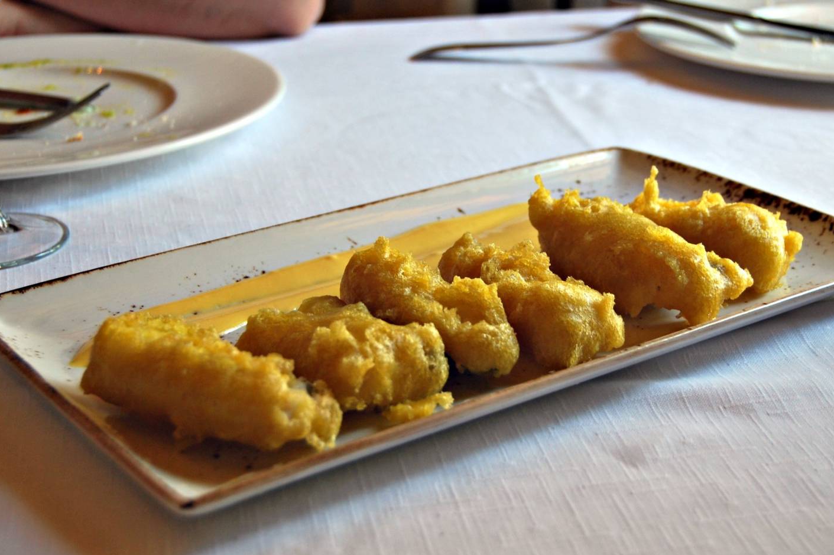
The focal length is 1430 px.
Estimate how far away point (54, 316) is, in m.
0.50
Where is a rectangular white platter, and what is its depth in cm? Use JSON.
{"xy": [229, 260], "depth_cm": 54.8}
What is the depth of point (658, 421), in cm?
45.9
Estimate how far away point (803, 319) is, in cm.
52.4
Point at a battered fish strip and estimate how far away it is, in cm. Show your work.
Pixel: (206, 384)
Endpoints: (91, 350), (340, 426)
Apparent span = √((340 - 91)² + (426 - 350)²) = 260 px
Physical span ≈ 7.8 cm
Distance = focal length × physical span / apparent span = 1430 × 7.8 / 260 = 42.9 cm
